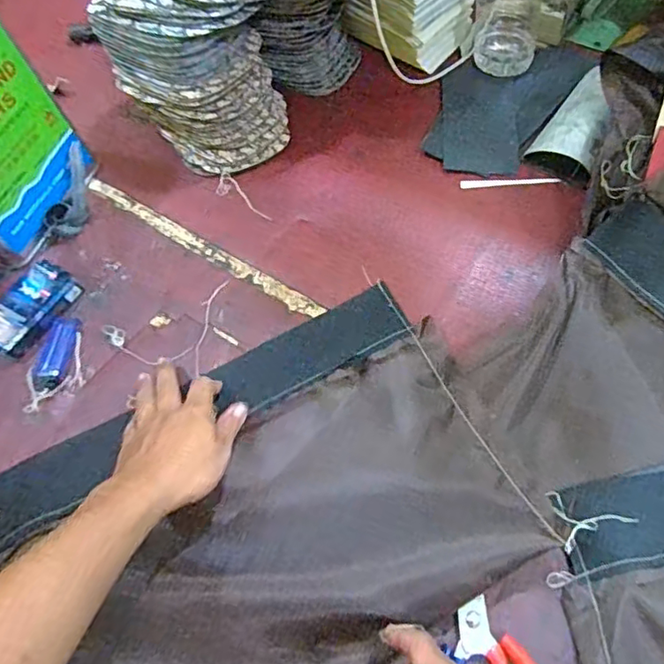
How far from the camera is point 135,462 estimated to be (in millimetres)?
498

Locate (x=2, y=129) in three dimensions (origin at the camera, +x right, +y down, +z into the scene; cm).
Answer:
(-32.5, -21.1, 63.9)

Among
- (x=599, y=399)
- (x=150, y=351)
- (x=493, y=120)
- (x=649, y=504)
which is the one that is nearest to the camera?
(x=649, y=504)

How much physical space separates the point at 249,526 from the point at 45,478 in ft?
0.669

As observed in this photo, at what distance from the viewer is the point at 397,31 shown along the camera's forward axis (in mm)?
728

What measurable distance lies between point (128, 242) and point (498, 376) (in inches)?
17.60

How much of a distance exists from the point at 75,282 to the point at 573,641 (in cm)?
60.2

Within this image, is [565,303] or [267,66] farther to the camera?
[267,66]

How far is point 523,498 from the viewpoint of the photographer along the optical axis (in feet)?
1.647

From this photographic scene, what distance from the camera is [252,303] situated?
661 millimetres

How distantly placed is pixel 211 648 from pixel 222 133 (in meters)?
0.524

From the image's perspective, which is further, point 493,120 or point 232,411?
point 493,120

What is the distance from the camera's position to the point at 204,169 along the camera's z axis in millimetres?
751

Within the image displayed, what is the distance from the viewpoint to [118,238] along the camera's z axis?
72.1cm

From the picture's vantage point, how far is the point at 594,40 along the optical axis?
2.474 feet

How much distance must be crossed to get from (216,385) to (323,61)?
0.461 m

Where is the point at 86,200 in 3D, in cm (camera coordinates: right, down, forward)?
(-28.2, -16.2, 74.2)

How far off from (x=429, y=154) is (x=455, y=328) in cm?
25.4

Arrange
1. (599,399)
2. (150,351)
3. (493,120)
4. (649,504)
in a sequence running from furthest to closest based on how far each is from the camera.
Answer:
(493,120) > (150,351) > (599,399) > (649,504)

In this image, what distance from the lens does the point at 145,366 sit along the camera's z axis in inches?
25.39

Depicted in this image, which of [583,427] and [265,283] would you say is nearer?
[583,427]

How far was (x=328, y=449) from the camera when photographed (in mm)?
574

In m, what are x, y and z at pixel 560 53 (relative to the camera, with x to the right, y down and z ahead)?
(0.333, -0.408, 0.760)
